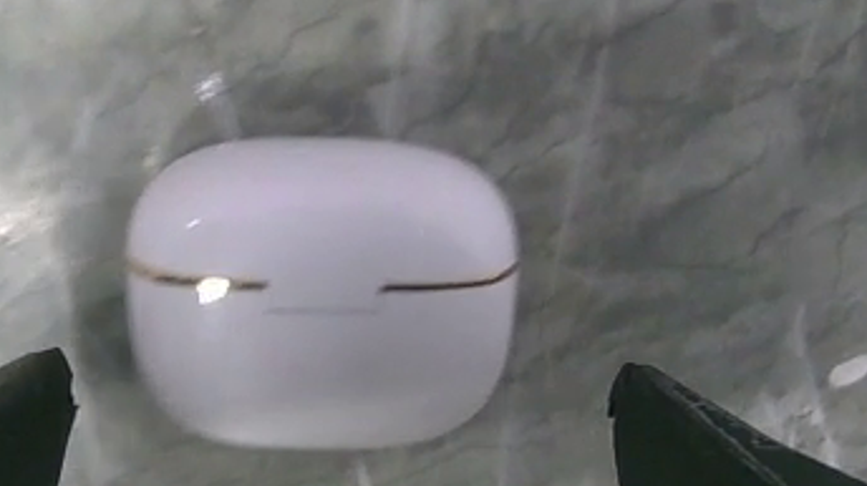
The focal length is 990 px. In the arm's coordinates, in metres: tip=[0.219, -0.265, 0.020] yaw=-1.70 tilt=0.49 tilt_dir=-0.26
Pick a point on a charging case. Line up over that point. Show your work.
Charging case: at (323, 283)
Going straight down, the gripper lands at: (340, 380)
Offset right in the picture ≈ -0.002 m
Offset up in the picture ≈ 0.022 m
Picture right, in the arm's axes = (cos(yaw), sin(yaw)) = (cos(-1.70), sin(-1.70)) = (-0.129, -0.992)
Picture up, in the arm's axes = (-sin(yaw), cos(yaw)) = (0.992, -0.129)
Move = offset right × picture right + offset up × picture up = -0.002 × (-0.129, -0.992) + 0.022 × (0.992, -0.129) = (0.022, -0.001) m
Goal = tip + move = (0.219, -0.265) + (0.022, -0.001) = (0.241, -0.266) m
Distance to move = √(0.022² + (-0.001)²) = 0.022 m
Lined up to begin with (within 0.02 m)? 0.022 ≥ 0.02, so no
